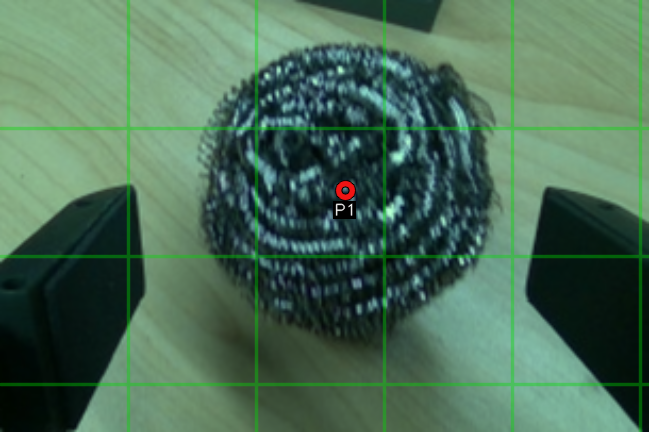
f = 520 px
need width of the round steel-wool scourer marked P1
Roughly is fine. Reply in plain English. 59 mm wide.
